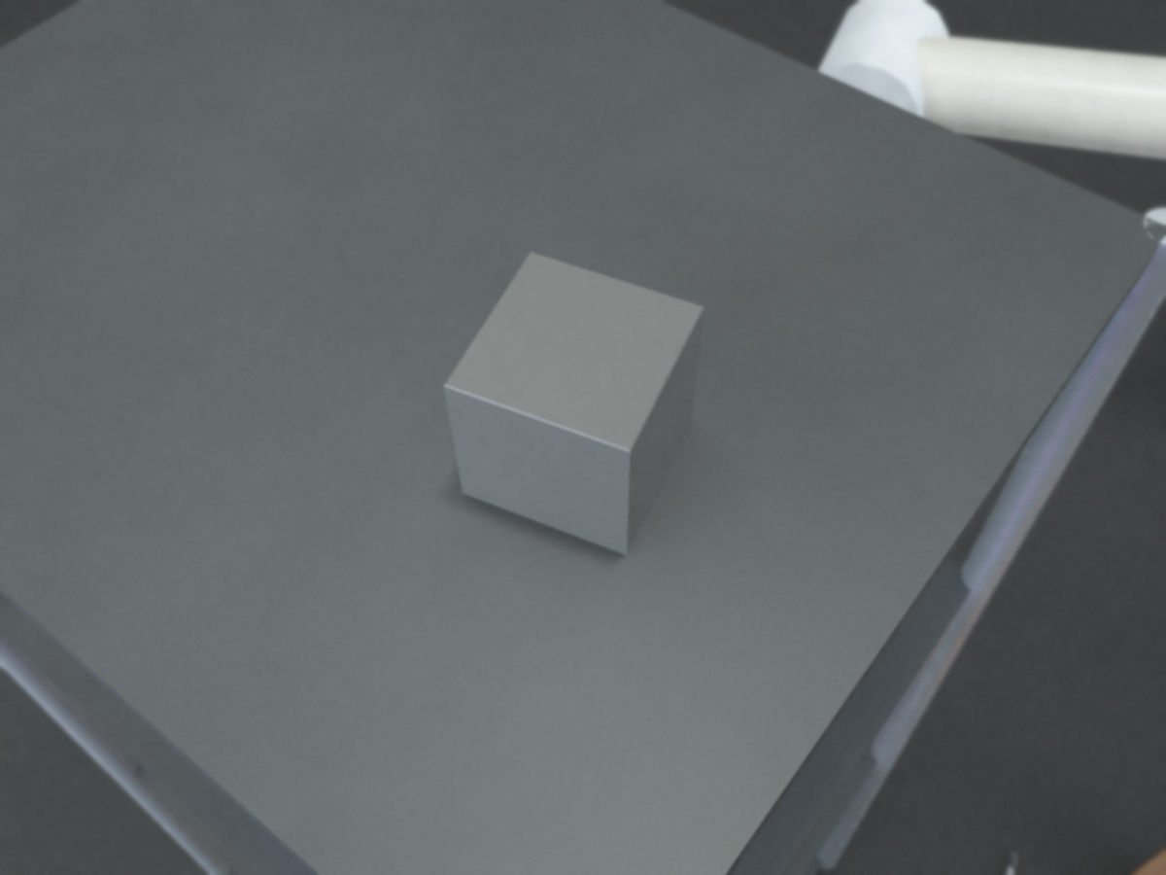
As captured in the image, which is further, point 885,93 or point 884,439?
point 885,93

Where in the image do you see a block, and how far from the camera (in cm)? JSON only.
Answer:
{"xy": [575, 400], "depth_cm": 21.2}

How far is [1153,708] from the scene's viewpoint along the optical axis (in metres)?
0.79

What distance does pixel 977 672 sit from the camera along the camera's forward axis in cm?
80.3

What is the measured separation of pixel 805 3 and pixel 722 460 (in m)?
1.12

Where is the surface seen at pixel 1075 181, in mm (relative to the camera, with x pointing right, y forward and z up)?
(456, 1082, 237)

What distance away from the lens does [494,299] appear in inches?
10.87

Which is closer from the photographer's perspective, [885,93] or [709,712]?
[709,712]

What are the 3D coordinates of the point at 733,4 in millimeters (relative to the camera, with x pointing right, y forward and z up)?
(160, 1246, 462)

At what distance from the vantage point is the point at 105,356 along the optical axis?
0.27 meters

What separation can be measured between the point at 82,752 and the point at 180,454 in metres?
0.62

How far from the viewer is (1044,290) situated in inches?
10.84

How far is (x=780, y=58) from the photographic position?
327 mm

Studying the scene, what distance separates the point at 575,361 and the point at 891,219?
0.11 meters

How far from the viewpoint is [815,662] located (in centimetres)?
22.2

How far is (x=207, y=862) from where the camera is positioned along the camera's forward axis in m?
0.69

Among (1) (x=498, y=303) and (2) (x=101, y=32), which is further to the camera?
(2) (x=101, y=32)

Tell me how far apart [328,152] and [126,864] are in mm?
593
